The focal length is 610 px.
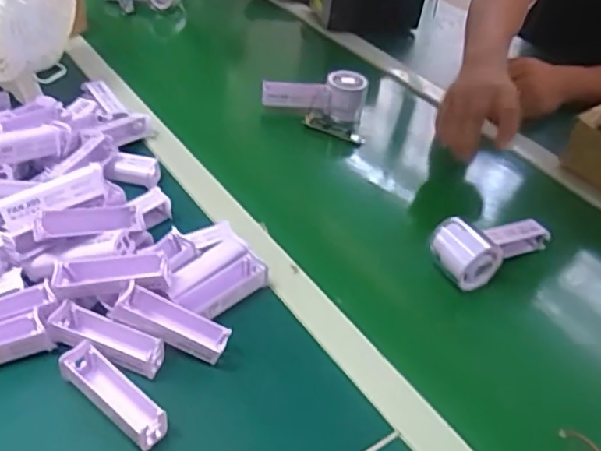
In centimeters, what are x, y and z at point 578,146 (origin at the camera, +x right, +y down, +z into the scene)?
(35.6, -10.2, 78.5)

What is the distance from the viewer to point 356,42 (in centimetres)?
108.9

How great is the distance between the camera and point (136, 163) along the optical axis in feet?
2.332

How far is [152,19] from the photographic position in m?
1.118

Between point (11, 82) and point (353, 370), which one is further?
point (11, 82)

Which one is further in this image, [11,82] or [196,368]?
[11,82]

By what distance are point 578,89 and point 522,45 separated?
256 millimetres

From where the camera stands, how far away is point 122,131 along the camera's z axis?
770 mm

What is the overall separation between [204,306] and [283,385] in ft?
0.338

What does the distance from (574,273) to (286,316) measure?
1.995 metres

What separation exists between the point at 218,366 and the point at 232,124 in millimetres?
1361

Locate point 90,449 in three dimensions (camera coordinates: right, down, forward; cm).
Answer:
(-16.7, 17.7, 47.7)

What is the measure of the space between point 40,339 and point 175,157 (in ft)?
1.076

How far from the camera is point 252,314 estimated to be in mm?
584

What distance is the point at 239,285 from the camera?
23.02 inches

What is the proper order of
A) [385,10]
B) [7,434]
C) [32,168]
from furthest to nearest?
[385,10]
[32,168]
[7,434]

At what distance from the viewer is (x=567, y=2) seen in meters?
1.097

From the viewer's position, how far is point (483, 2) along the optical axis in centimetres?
88.5

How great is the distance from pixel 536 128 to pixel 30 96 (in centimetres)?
72.0

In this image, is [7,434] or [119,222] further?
[119,222]

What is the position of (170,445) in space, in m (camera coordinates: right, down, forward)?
(-0.103, 0.174, 0.477)

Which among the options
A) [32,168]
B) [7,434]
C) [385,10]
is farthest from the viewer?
[385,10]

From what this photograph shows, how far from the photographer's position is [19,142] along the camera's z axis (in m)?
0.640
